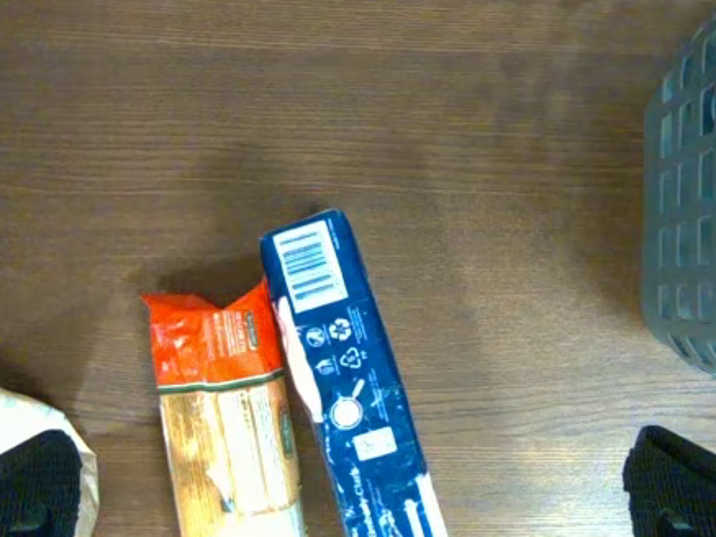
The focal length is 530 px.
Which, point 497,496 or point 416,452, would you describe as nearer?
point 497,496

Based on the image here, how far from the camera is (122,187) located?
37.8 cm

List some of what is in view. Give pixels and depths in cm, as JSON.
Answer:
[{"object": "orange packet", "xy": [230, 418], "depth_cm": 32.6}, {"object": "blue box", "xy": [343, 403], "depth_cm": 29.5}]

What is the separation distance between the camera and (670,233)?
1.062 ft

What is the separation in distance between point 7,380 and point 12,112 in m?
0.189

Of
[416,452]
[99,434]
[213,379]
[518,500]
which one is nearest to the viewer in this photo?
[518,500]

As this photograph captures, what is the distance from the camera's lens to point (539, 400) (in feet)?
1.212

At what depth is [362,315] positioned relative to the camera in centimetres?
29.7

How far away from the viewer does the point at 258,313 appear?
1.091 ft

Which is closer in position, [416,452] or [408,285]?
[416,452]

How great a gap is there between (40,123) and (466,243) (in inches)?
12.38

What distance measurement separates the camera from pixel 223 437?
0.328 m

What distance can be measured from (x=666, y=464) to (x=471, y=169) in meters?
0.315

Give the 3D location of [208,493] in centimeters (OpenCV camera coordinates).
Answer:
(-2.2, 3.3, 7.8)

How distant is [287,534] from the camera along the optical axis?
32.8cm

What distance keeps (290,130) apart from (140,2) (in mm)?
145

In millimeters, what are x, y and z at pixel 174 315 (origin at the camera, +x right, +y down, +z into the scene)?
(-115, 29, 337)

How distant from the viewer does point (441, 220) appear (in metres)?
0.377
